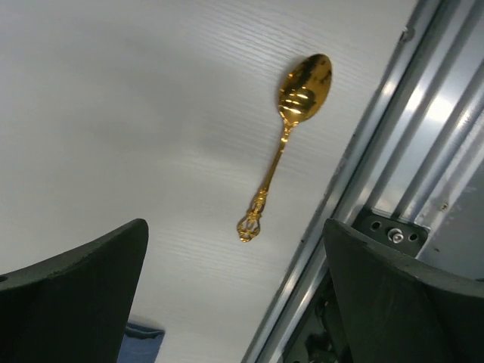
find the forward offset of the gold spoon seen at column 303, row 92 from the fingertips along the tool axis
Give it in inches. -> 3.8 in
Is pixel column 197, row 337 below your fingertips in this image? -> Yes
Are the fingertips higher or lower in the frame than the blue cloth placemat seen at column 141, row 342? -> Higher
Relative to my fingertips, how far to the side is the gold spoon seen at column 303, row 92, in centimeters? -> Right 4.6 cm
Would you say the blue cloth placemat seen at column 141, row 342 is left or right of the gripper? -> Left
